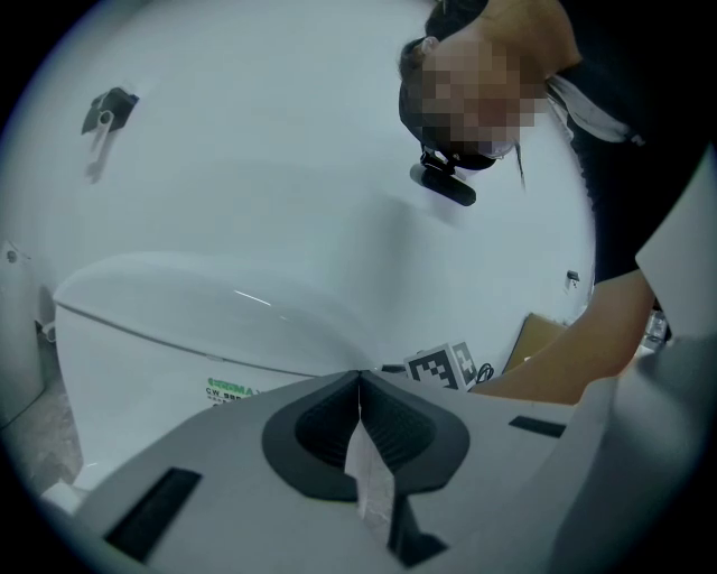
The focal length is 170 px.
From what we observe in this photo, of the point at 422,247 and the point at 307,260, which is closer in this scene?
the point at 307,260

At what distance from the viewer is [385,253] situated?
0.416 meters

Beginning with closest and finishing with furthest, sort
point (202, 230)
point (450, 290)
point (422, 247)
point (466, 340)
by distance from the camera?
point (202, 230) → point (422, 247) → point (450, 290) → point (466, 340)

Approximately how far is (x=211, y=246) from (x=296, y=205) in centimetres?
21.4

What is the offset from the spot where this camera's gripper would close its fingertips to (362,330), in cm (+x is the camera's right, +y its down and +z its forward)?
(0.9, 5.6, 33.3)

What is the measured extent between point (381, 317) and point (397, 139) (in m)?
0.483

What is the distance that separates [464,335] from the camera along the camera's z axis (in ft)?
1.855

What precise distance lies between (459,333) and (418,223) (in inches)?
16.57

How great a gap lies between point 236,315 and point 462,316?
2.247ft

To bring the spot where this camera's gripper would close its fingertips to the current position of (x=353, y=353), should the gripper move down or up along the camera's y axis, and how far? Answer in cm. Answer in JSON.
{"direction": "down", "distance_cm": 12.5}

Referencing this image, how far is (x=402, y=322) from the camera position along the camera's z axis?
0.473m

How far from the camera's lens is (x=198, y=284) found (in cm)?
31.5

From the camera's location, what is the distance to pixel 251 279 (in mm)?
348

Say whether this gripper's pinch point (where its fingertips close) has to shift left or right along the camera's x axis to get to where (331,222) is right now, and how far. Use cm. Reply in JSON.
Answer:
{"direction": "left", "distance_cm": 6.4}

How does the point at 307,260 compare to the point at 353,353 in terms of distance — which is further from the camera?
the point at 353,353

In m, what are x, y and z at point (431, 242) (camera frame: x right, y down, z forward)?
(0.213, -0.130, 0.445)

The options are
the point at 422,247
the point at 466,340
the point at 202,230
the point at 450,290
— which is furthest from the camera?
the point at 466,340

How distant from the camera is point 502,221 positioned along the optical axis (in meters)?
0.507

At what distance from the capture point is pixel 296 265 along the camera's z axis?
0.367 meters

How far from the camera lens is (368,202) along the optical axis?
0.377 m

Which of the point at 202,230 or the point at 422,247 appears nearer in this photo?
the point at 202,230

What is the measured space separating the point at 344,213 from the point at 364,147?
181mm

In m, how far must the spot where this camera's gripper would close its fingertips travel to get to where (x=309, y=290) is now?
0.304

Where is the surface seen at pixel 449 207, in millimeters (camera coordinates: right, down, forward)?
(277, -240, 437)

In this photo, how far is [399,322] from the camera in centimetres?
47.0

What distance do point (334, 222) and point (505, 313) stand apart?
82.2 centimetres

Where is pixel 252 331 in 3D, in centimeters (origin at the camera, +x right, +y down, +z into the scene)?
(-25.2, 10.3, 37.3)
